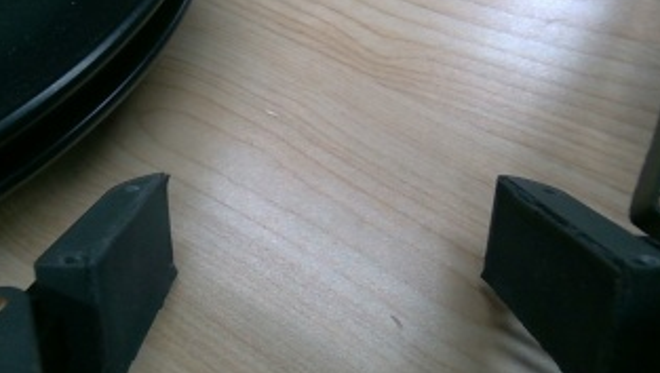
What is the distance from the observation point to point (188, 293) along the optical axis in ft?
0.326

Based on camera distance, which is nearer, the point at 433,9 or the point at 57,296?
the point at 57,296

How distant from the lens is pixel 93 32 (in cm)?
8.6

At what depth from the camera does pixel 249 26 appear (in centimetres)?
14.1

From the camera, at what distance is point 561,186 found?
12.3 centimetres

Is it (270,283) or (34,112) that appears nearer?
(34,112)

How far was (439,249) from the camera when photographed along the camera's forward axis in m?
0.111

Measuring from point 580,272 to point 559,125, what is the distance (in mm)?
77

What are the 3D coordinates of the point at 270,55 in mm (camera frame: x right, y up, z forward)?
(-18, 39, 136)

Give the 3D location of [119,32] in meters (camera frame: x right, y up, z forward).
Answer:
(-0.040, 0.029, 0.082)

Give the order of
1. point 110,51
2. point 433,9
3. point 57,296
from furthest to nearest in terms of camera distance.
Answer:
point 433,9 > point 110,51 > point 57,296

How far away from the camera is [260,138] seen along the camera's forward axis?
12.1 centimetres

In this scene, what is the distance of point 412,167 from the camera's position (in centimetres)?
12.2

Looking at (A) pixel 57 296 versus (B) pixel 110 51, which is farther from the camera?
(B) pixel 110 51

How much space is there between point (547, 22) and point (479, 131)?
0.055 metres

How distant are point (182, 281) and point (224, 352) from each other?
1.8 cm

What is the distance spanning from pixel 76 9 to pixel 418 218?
9.8 centimetres

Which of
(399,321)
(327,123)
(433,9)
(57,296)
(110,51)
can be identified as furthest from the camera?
(433,9)

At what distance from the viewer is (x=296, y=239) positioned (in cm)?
10.8

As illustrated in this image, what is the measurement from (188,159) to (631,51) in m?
0.141

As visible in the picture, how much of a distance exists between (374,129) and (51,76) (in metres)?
0.079

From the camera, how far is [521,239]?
81 mm

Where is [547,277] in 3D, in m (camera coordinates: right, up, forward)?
(0.034, -0.014, 0.075)
